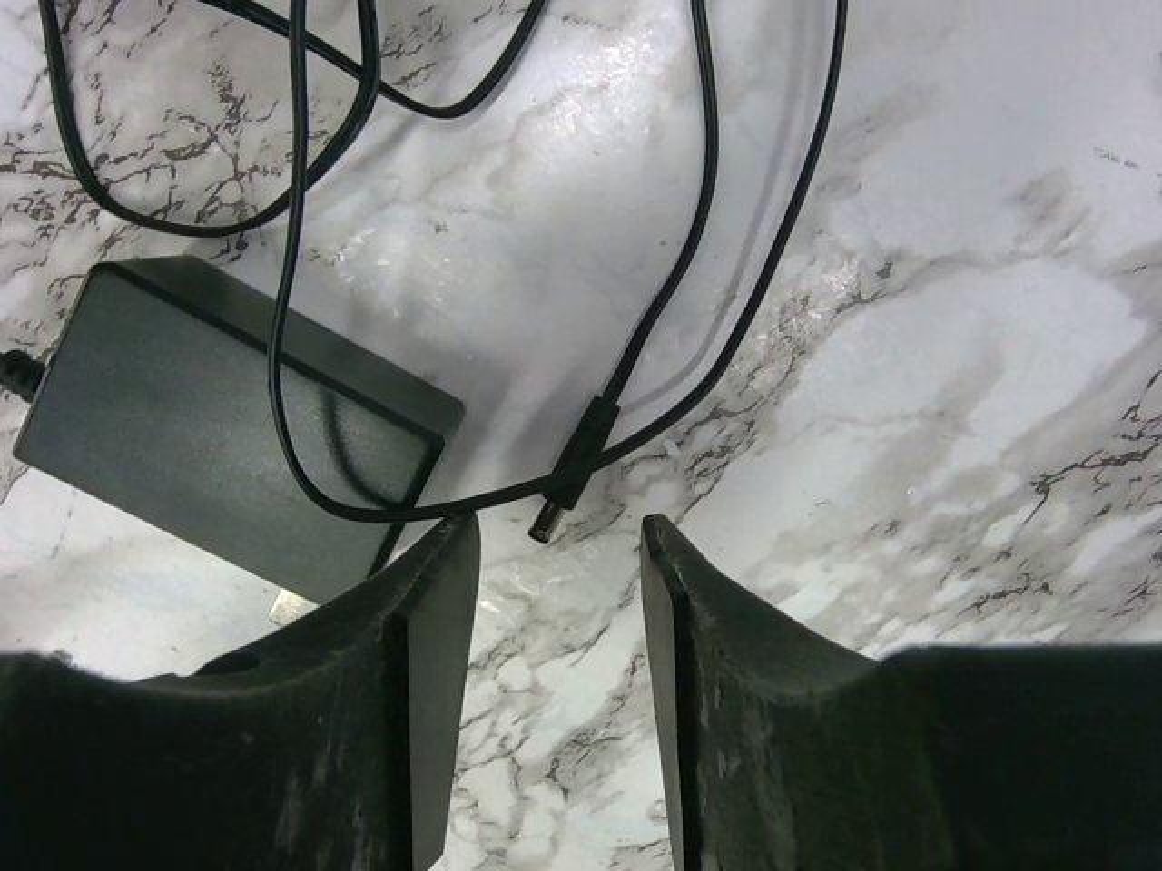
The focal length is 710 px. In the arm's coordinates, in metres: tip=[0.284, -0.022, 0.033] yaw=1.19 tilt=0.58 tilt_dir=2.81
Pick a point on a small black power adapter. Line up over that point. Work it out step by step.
Small black power adapter: at (151, 418)
Going straight down, the gripper lands at: (564, 500)
Offset right in the image ≈ -0.074 m
Offset up in the image ≈ 0.029 m
Image right, in the arm's axes = (cos(yaw), sin(yaw)) = (cos(1.19), sin(1.19)) = (0.372, 0.928)
Image up, in the arm's axes = (-sin(yaw), cos(yaw)) = (-0.928, 0.372)
Move = offset right × image right + offset up × image up = -0.074 × (0.372, 0.928) + 0.029 × (-0.928, 0.372) = (-0.054, -0.058) m
Goal = tip + move = (0.284, -0.022) + (-0.054, -0.058) = (0.230, -0.080) m
Length of the move = √((-0.054)² + (-0.058)²) = 0.079 m
Lined up before moving (within 0.02 m)? 0.079 ≥ 0.02, so no
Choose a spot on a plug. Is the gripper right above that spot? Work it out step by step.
Plug: at (600, 418)
Going straight down, the gripper lands at: (564, 500)
Offset right in the image ≈ 0.009 m
Offset up in the image ≈ 0.020 m
Image right, in the arm's axes = (cos(yaw), sin(yaw)) = (cos(1.19), sin(1.19)) = (0.372, 0.928)
Image up, in the arm's axes = (-sin(yaw), cos(yaw)) = (-0.928, 0.372)
Move = offset right × image right + offset up × image up = 0.009 × (0.372, 0.928) + 0.020 × (-0.928, 0.372) = (-0.015, 0.016) m
Goal = tip + move = (0.284, -0.022) + (-0.015, 0.016) = (0.269, -0.006) m
Length of the move = √((-0.015)² + 0.016²) = 0.022 m
Lined up (within 0.02 m)? 0.022 ≥ 0.02, so no
